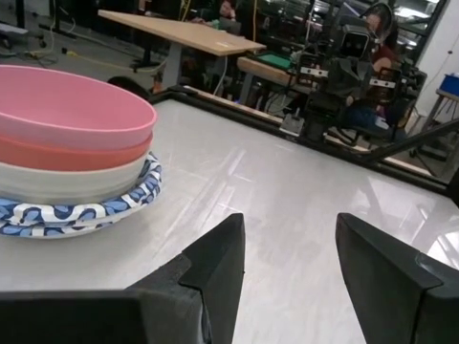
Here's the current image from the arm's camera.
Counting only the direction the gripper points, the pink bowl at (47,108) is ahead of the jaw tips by 23.2 centimetres.
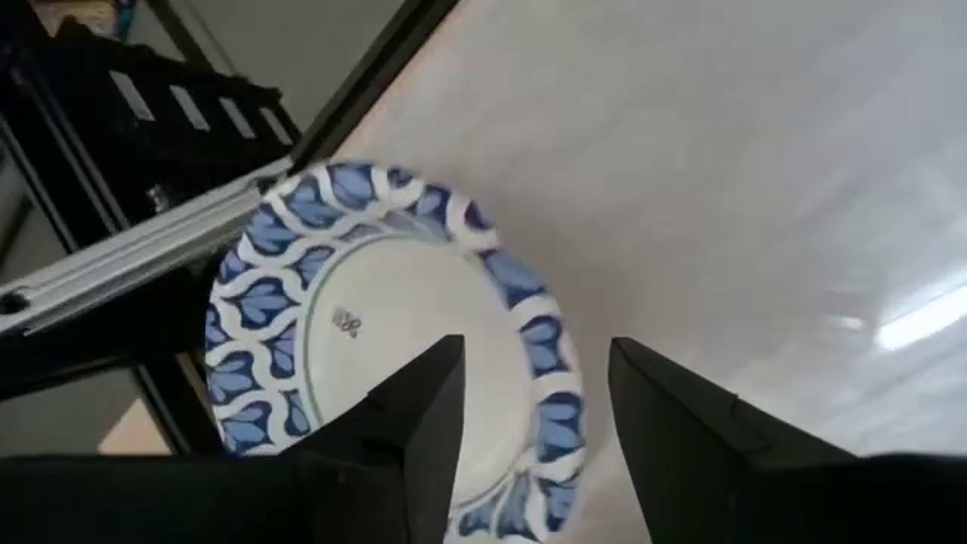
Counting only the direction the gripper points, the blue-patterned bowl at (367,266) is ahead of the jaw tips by 12.5 centimetres.
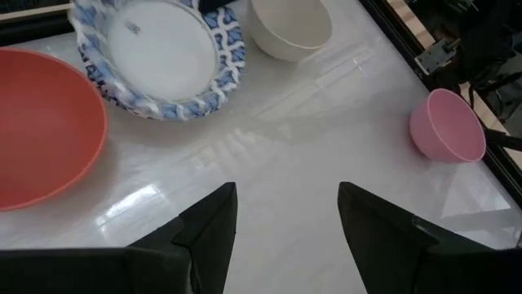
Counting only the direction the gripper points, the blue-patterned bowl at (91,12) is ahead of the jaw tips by 22.0 centimetres.
